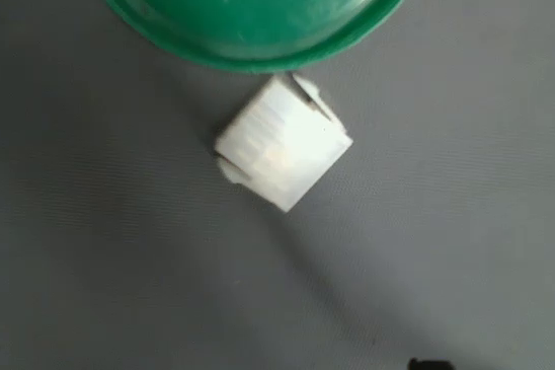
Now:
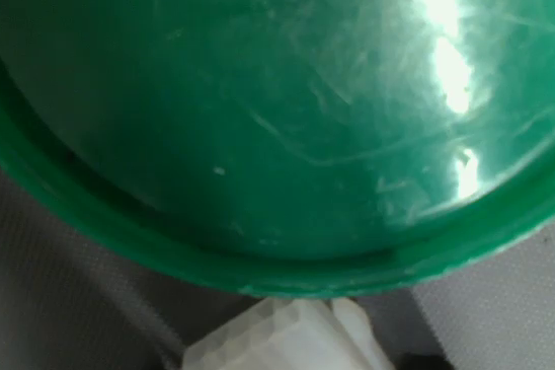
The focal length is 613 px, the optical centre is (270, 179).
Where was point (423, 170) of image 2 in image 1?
out of view
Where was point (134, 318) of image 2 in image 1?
[189, 117]
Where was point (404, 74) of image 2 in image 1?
out of view
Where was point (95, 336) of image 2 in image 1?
[167, 133]
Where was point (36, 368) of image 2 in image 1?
[135, 163]
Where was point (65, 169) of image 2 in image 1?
[142, 11]
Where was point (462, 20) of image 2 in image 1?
out of view
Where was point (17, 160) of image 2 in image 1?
[118, 5]
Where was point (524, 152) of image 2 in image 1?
out of view
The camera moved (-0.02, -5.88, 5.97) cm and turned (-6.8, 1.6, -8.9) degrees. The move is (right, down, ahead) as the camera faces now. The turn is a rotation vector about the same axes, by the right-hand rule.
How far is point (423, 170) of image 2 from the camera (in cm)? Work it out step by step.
In image 1: out of view, so can't triangulate
Depth ≈ 7.8 cm
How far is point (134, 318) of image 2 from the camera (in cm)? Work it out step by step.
In image 1: (189, 117)
Lens distortion: small
Corrected for the turn = (189, 117) rotated by (6.8, -1.6, 8.9) degrees = (186, 29)
Shift in y = 29 - 318 = -289 px
Pixels from centre = 29 - 179 = -150 px
Depth = (focal length * move down - pixels from centre * move ahead) / shift = (613 * (-5.88) - (-150) * 5.97) / (-289) = (-3604.44 - (-895.5)) / (-289) = -2708.94 / (-289) = 9.4 cm
